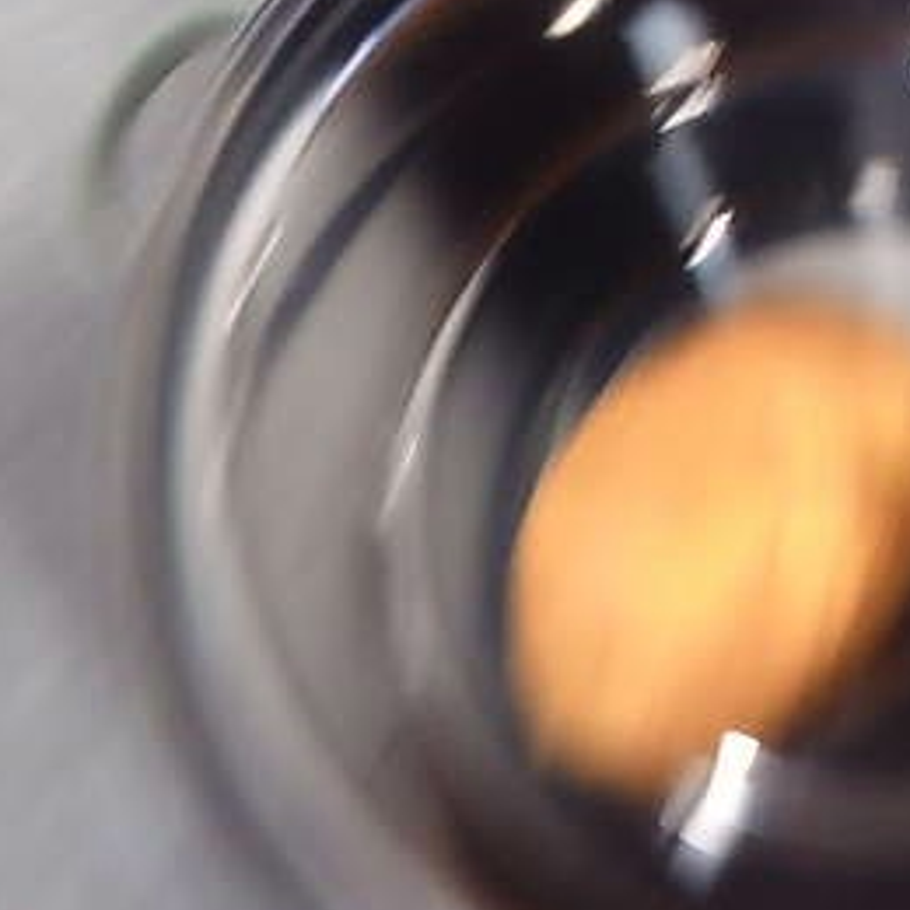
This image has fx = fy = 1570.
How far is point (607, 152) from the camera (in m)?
0.336
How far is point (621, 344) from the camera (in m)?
0.338
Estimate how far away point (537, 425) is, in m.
0.331
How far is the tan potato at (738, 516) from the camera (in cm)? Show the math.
Actual size ≈ 9.5 cm
Endpoints: (567, 773), (872, 316)
Size in pixels = √((872 − 567)² + (773 − 316)²) = 549 px
Depth = focal length × actual size ÷ size in pixels = 1570 × 9.5 ÷ 549 = 27.2 cm
